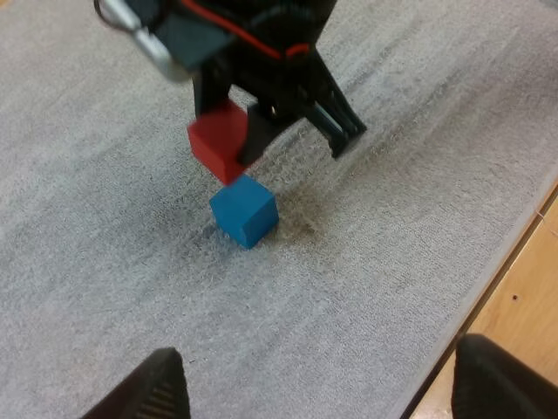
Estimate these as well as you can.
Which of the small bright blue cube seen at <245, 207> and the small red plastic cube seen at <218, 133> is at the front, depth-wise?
small red plastic cube
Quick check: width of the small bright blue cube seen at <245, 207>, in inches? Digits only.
2.1
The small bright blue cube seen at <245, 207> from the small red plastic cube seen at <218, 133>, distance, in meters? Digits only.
0.081
